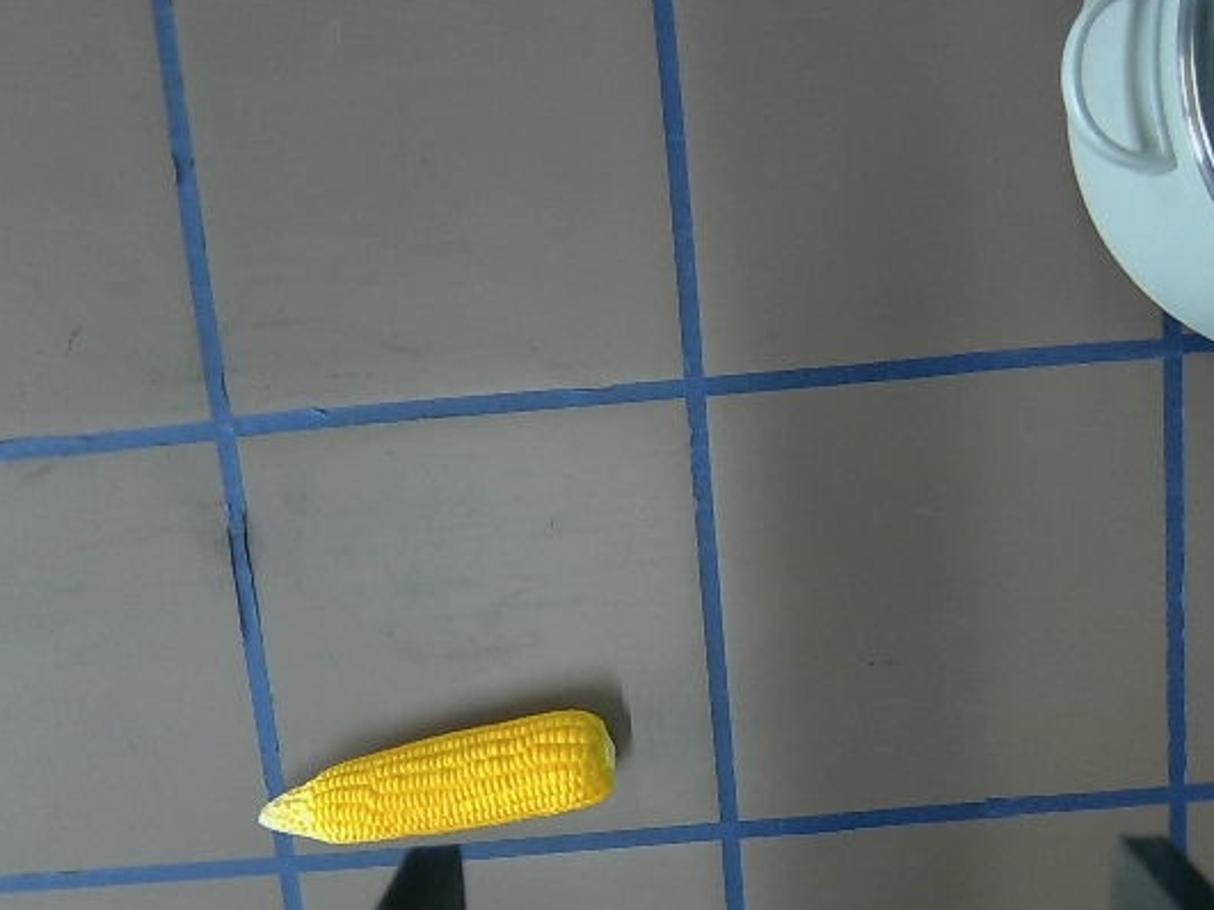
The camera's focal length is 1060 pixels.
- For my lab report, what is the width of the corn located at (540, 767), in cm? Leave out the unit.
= 5
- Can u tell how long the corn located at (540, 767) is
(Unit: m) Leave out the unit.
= 0.18
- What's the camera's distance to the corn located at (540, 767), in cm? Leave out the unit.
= 51
